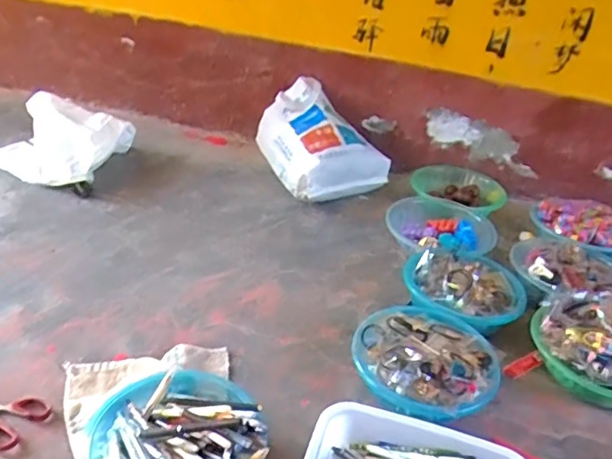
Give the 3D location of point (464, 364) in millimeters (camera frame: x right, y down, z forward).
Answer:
(240, 205, 840)

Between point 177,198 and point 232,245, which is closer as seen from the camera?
point 232,245

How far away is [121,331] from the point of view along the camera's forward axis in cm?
96.5

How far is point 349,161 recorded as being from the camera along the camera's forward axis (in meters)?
1.440

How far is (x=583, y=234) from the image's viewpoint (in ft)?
4.133

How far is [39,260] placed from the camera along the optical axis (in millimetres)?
1134

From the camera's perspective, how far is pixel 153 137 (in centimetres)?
169.1

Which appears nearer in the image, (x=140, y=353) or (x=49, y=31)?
(x=140, y=353)

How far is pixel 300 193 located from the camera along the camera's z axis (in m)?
1.438

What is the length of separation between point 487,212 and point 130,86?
1192 millimetres

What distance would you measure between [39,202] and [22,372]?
0.540 meters

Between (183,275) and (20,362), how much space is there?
34.3 centimetres

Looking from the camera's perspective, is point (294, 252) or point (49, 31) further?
point (49, 31)

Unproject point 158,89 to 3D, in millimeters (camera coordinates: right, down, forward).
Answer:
(-477, -452, 1784)

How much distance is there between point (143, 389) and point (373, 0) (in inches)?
50.49

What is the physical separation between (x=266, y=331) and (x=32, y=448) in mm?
404

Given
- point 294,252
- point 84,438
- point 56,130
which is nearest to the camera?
point 84,438

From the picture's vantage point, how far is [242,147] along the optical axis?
5.657ft

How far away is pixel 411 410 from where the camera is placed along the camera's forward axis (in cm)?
79.0

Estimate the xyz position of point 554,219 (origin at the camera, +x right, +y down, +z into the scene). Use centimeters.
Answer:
(60.1, -2.5, 133.9)

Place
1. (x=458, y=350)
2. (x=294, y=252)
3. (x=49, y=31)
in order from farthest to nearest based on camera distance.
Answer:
(x=49, y=31) → (x=294, y=252) → (x=458, y=350)

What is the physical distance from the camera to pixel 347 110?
169.0 cm

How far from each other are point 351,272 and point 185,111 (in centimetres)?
92.7
